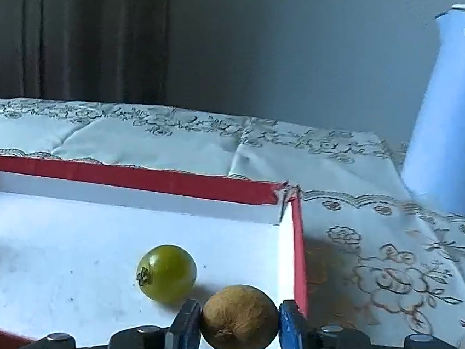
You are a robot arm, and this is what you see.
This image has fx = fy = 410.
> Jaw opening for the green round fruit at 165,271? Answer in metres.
Best guess: 0.033 metres.
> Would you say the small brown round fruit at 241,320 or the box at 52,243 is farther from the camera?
The box is further away.
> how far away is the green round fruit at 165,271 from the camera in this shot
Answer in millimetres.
226 millimetres from the camera.
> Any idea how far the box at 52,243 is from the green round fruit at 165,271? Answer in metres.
Somewhere around 0.106 metres.
